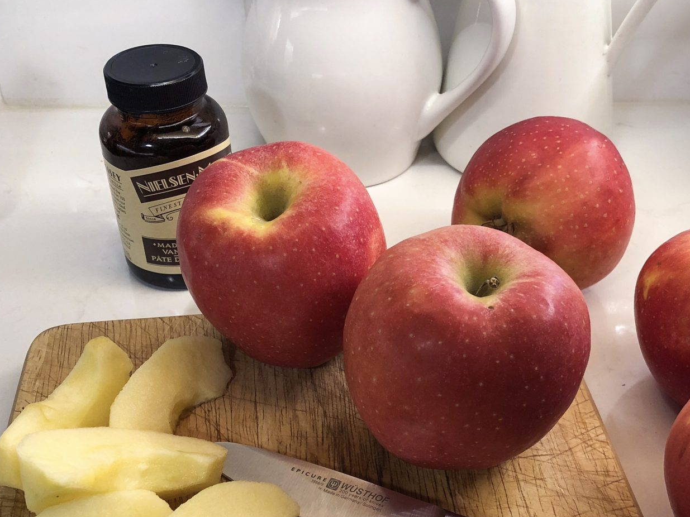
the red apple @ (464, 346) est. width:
8.5 cm
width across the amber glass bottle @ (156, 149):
5.2 cm
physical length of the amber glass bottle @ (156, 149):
9.9 cm
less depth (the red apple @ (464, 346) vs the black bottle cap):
the red apple
